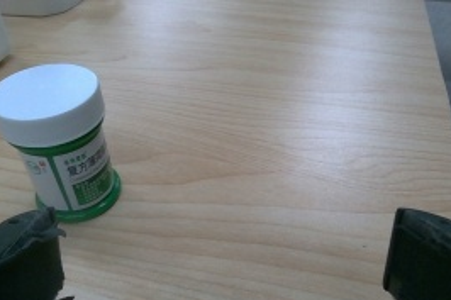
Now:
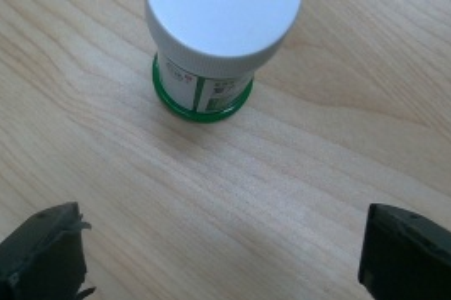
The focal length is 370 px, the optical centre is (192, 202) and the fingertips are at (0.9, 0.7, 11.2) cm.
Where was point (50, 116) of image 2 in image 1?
out of view
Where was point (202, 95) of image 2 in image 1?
[64, 184]
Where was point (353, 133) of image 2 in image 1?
[217, 193]
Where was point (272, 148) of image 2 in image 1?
[150, 222]
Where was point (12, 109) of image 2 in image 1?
out of view
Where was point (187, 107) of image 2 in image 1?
[64, 208]
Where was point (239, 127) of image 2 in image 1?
[119, 216]
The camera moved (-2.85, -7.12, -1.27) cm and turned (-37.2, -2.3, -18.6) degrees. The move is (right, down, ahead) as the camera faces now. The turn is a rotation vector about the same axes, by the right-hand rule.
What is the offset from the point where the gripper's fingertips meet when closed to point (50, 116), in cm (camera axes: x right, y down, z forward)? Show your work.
Same point in image 1: out of view, so can't triangulate
Depth by eye ≈ 13.8 cm
Right of the camera = (x − centre x) × depth / focal length = (50 − 192) × 13.8 / 370 = -5.3 cm
Down from the camera = (y − centre y) × depth / focal length = (116 − 202) × 13.8 / 370 = -3.2 cm
From the fingertips = (right, down, depth) − fingertips = (-5.3, -3.2, 13.8) − (0.9, 0.7, 11.2) = (-6.2, -3.9, 2.6) cm
Between the fingers? no
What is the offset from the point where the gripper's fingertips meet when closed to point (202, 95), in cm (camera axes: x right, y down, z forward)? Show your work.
Same point in image 1: (64, 184)
Lens distortion: small
Without the rotation = (64, 184) rotated by (37.2, 2.3, 18.6) degrees = (104, -160)
Disparity in y = -160 − 95 = -255 px
Pixels from centre = -160 − 202 = -362 px
Depth = (focal length × move down − pixels from centre × move ahead) / disparity = (370 × (-7.12) − (-362) × (-1.27)) / (-255) = (-2634.4 − 459.74) / (-255) = -3094.14 / (-255) = 12.1 cm
Right of the camera = (x − centre x) × depth / focal length = (202 − 192) × 12.1 / 370 = 0.3 cm
Down from the camera = (y − centre y) × depth / focal length = (95 − 202) × 12.1 / 370 = -3.5 cm
From the fingertips = (right, down, depth) − fingertips = (0.3, -3.5, 12.1) − (0.9, 0.7, 11.2) = (-0.6, -4.2, 0.9) cm
Between the fingers? no
